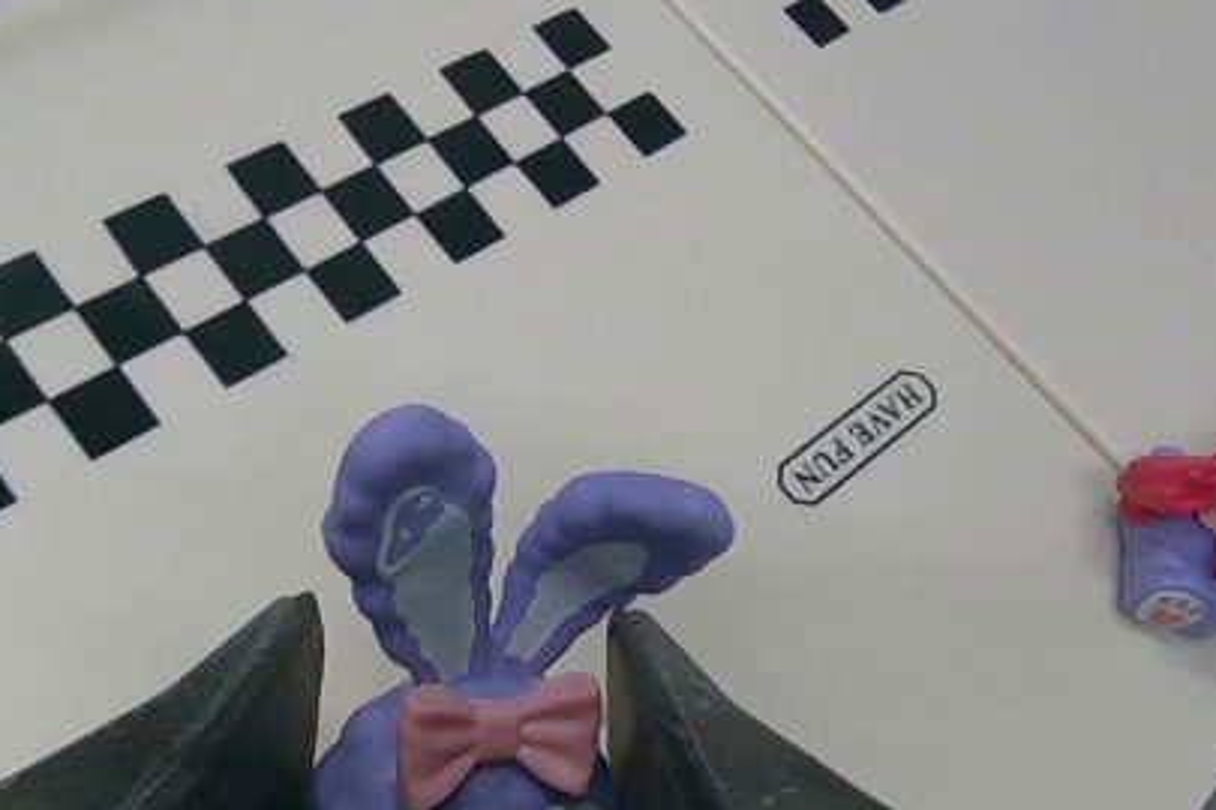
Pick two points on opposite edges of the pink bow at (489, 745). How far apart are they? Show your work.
True size ≈ 2.1 cm
Opposite edges: (397, 753), (595, 737)
Size in the image = √((595 - 397)² + (753 - 737)²) = 199 px
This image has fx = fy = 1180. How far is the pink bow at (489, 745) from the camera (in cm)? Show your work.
Distance from the camera = focal length × true size / size in the image = 1180 × 2.1 / 199 = 12.5 cm
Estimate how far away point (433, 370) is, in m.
0.202
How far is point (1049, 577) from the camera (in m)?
0.215
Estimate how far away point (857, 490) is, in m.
0.213
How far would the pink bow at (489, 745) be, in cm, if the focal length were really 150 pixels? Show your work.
Distance from the camera = focal length × true size / size in the image = 150 × 2.1 / 199 = 1.6 cm
